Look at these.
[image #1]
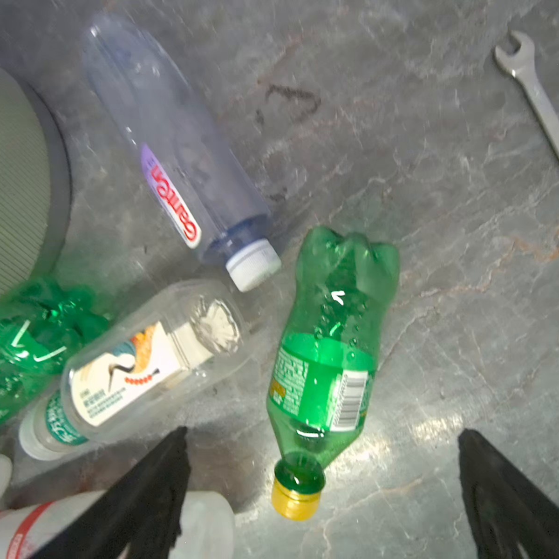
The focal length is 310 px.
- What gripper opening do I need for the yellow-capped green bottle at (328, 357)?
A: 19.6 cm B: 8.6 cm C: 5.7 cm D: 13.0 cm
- C
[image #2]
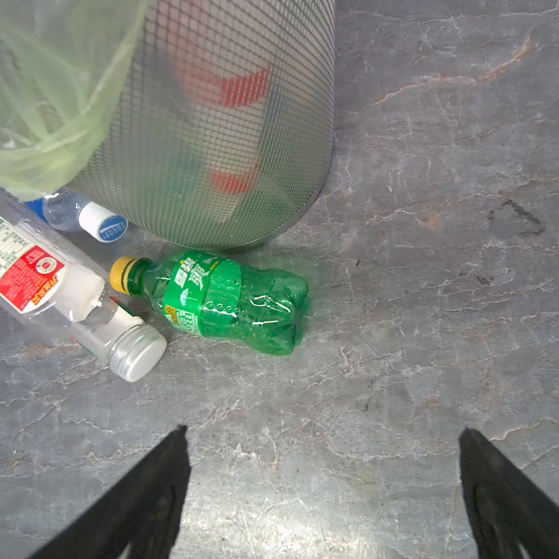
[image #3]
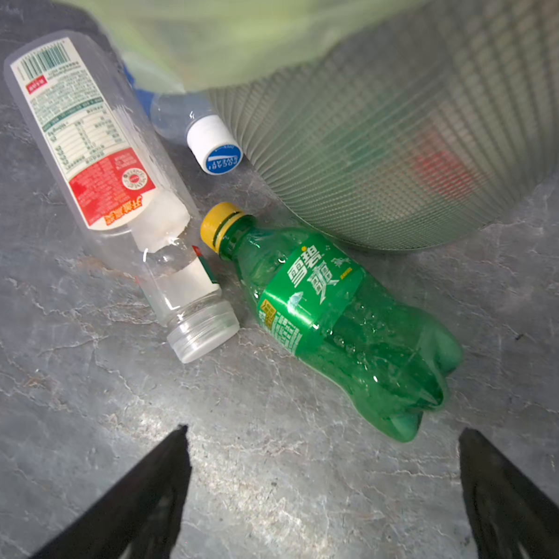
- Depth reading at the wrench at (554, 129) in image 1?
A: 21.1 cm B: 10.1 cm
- A
